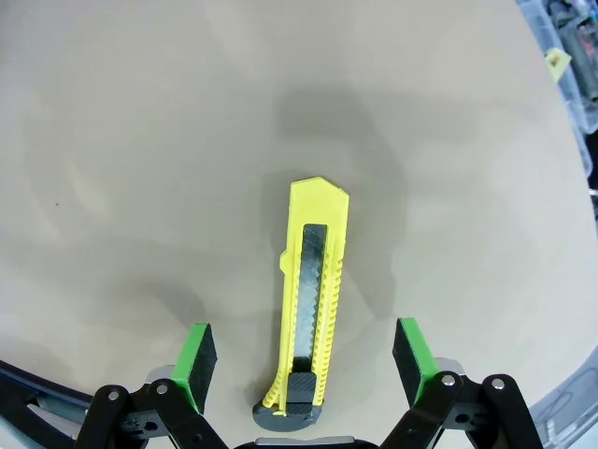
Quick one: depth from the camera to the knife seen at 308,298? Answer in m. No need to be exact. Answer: 0.14 meters
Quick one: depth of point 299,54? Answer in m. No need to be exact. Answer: 0.11 meters
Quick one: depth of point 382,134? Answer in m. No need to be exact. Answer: 0.13 meters
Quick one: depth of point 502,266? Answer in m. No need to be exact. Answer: 0.15 meters
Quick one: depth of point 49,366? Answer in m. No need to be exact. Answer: 0.17 meters
